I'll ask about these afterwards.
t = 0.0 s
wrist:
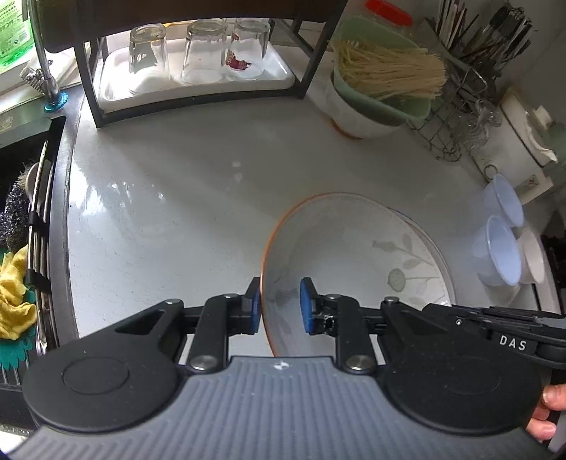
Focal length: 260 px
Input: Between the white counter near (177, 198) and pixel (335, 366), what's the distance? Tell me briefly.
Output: About 9.0 inches.
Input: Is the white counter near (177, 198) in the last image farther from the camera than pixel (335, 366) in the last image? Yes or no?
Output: yes
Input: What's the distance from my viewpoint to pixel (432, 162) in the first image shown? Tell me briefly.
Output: Roughly 15.8 inches from the viewpoint.
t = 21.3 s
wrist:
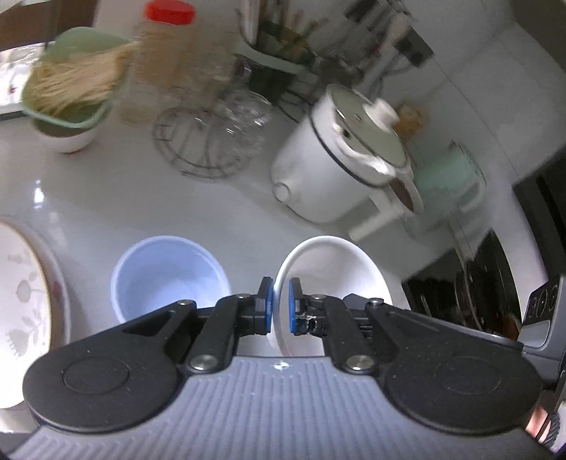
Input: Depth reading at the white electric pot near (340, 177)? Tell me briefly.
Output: Depth: 14.5 inches.
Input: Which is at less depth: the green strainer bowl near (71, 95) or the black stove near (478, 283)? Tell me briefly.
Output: Should be the green strainer bowl.
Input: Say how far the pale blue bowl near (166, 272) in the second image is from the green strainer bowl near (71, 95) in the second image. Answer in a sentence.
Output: I'd say 9.5 inches.
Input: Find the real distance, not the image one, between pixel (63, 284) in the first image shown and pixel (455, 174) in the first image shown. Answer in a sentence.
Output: They're about 23.4 inches apart.
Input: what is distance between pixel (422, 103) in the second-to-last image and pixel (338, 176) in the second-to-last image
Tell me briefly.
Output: 5.9 inches
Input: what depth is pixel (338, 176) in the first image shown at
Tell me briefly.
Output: 12.5 inches from the camera.
